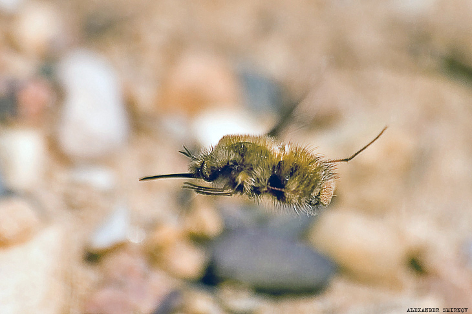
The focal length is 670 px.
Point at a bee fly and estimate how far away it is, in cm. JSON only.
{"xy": [264, 171], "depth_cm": 4.5}
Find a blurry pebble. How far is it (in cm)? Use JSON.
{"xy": [269, 261], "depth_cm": 5.8}
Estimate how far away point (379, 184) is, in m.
0.069
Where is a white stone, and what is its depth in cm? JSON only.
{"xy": [91, 107], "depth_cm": 6.8}
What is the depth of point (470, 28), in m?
0.083
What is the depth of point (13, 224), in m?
0.055
